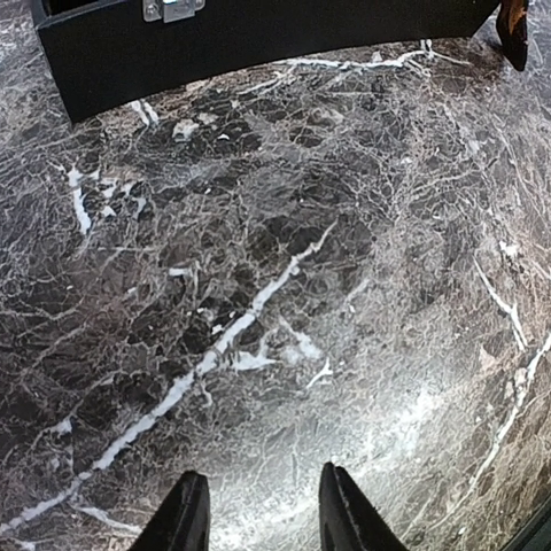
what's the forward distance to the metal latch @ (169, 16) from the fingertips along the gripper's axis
13 cm

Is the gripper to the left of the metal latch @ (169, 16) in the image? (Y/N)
N

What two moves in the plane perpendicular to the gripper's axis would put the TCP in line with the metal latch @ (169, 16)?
4 cm left / 13 cm up

